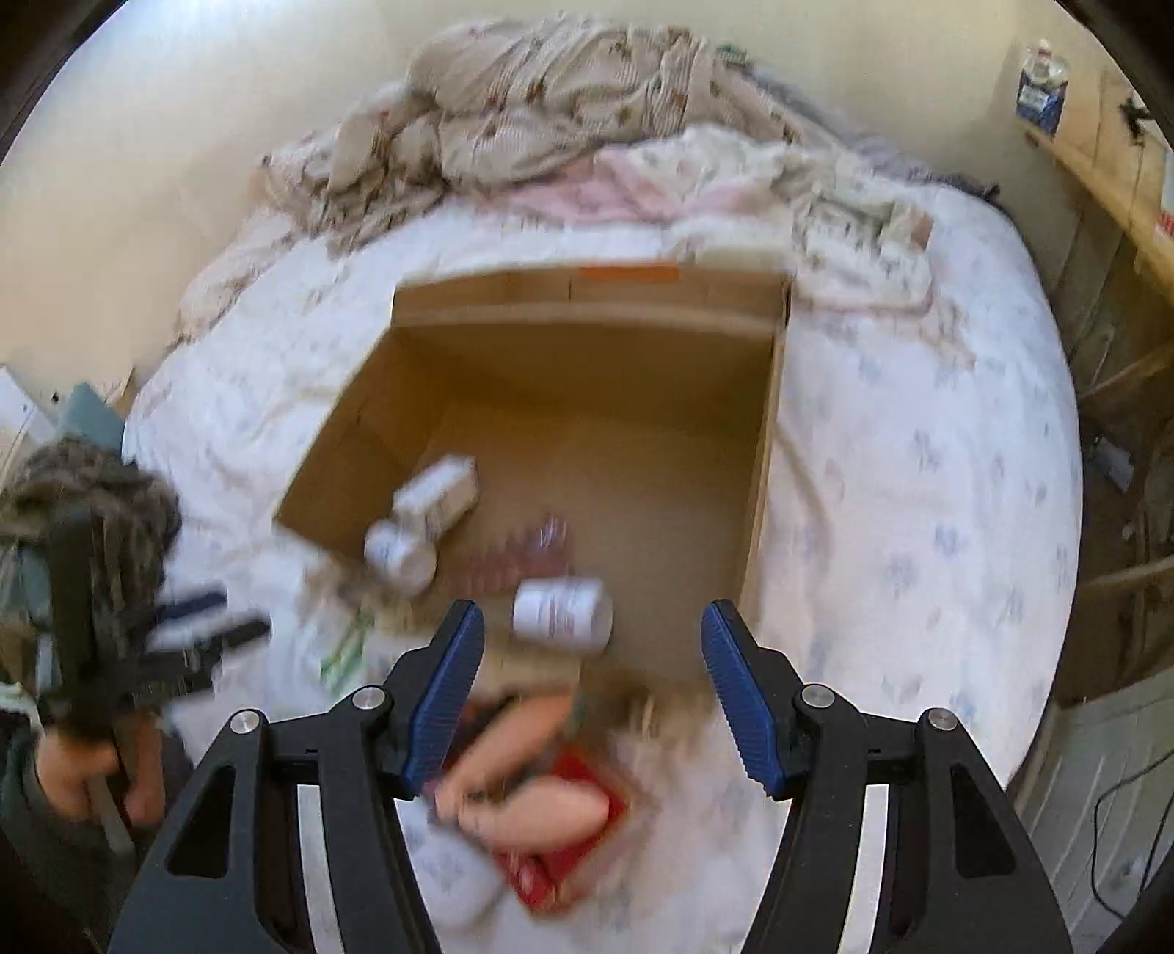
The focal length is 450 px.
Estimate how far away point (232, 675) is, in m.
0.285
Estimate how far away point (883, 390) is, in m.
0.296
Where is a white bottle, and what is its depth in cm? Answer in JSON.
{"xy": [569, 610], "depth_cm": 24.0}
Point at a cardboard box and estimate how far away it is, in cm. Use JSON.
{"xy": [609, 398], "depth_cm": 31.6}
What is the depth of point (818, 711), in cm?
6.7
